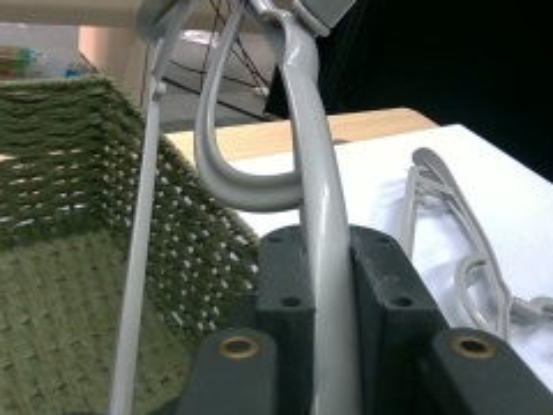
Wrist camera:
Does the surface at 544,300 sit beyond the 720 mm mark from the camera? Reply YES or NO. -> NO
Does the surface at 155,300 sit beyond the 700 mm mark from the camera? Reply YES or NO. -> NO
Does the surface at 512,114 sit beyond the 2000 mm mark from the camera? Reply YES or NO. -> NO
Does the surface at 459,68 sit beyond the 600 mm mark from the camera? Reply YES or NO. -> YES
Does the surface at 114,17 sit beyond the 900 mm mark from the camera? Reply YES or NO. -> YES
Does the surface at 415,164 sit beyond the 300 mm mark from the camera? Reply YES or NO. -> YES
